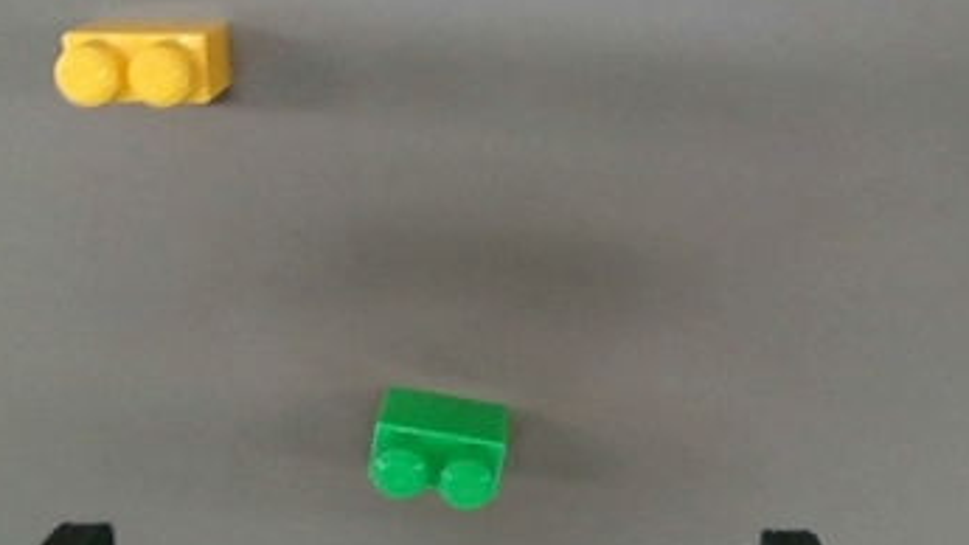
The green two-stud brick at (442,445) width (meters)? About 0.065 meters, judging by the image.
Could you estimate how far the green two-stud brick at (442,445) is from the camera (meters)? I'd estimate 0.520 meters.
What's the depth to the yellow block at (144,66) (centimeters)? Around 45.9 centimeters.
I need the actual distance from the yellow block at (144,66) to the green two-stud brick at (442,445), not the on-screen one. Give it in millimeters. Approximately 223 millimeters.
